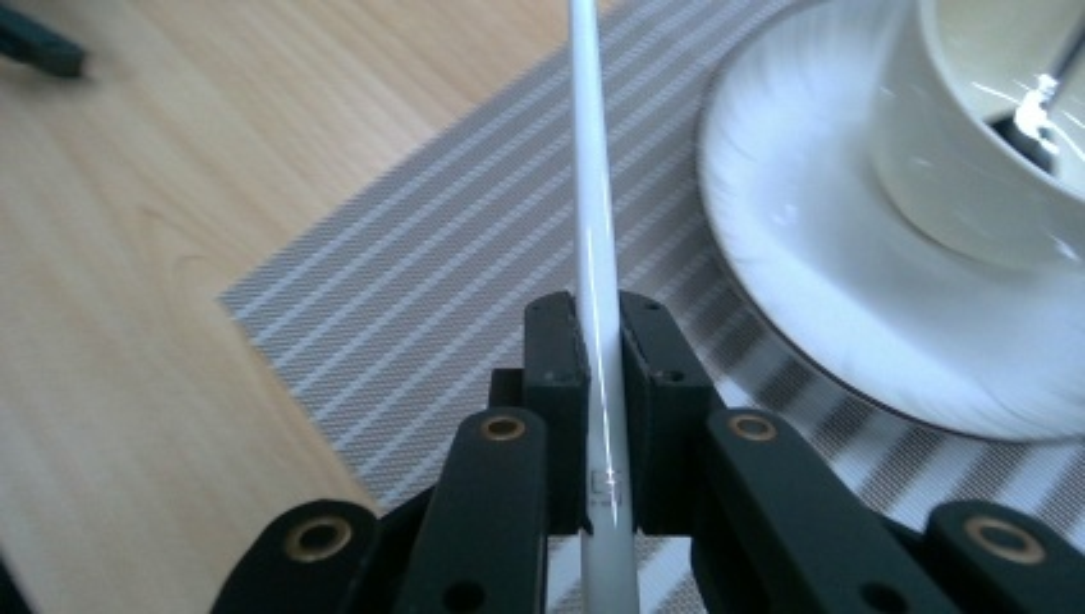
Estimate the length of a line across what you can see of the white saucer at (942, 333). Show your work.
Physical size ≈ 16.3 cm
Edges: (751, 42), (1018, 438)
Size in the image = √((1018 − 751)² + (438 − 42)²) = 478 px
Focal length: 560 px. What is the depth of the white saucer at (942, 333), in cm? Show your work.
Distance = focal length × physical size ÷ size in the image = 560 × 16.3 ÷ 478 = 19.1 cm
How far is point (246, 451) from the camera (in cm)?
19.1
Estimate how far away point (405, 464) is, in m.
0.190
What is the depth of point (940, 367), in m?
0.195
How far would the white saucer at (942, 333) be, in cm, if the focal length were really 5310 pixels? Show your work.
Distance = focal length × physical size ÷ size in the image = 5310 × 16.3 ÷ 478 = 181.1 cm
